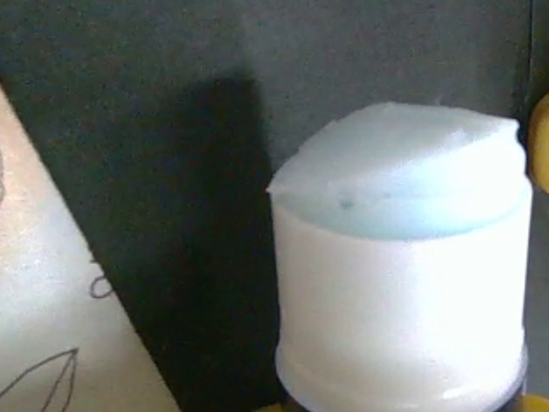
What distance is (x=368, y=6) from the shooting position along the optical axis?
88 mm

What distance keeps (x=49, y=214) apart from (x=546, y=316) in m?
0.108

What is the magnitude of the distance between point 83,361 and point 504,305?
0.145ft

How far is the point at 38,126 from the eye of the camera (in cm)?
6.6

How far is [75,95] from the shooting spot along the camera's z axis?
2.66 inches

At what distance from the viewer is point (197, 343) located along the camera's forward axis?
0.274ft

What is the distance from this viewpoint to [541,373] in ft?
0.468

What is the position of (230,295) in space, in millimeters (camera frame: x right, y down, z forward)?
(-5, 11, 85)

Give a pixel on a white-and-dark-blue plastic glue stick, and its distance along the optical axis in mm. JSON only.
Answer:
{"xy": [401, 293], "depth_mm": 54}

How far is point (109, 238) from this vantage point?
0.241 feet

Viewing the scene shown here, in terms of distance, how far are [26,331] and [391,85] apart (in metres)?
0.055

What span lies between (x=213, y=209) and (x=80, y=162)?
1.7cm

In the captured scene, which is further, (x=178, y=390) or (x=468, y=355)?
(x=178, y=390)

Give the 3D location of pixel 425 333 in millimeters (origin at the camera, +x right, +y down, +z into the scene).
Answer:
(13, 11, 55)

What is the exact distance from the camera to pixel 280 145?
0.084m

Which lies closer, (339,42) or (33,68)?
(33,68)

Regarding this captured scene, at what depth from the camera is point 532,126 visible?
117mm
